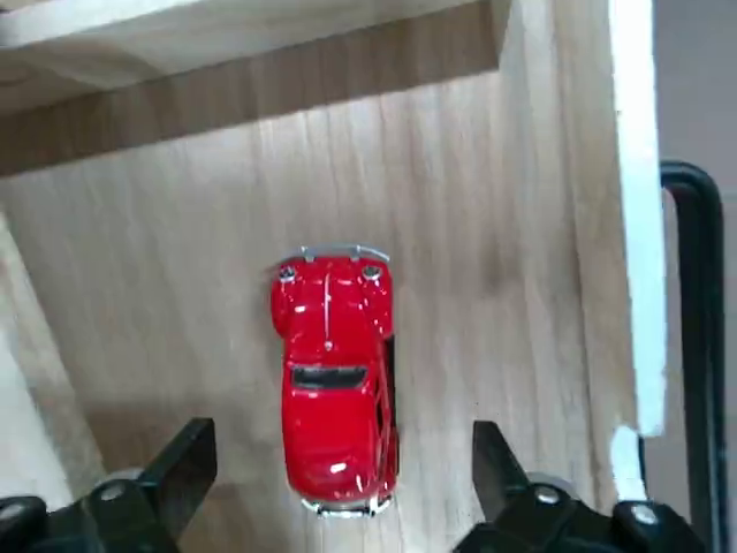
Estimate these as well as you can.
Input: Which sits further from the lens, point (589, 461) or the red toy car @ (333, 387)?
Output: Point (589, 461).
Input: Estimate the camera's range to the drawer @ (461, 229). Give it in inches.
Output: 7 inches.
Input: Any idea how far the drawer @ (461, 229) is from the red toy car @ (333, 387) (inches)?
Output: 3 inches.
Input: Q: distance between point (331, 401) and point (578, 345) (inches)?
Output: 4 inches.
